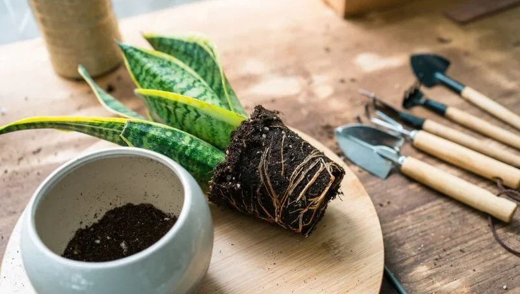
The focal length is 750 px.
Based on the photo, the length of the pot rim @ (92, 159) is estimated at 11 cm.
The real-world distance between the pot rim @ (92, 159) and the metal tool head @ (370, 147) is approximately 24 cm.
Edge to edge, the metal tool head @ (370, 147) spans 4 cm.
From the look of it, the variegated green leaf @ (191, 116) is 56 cm from the camera.
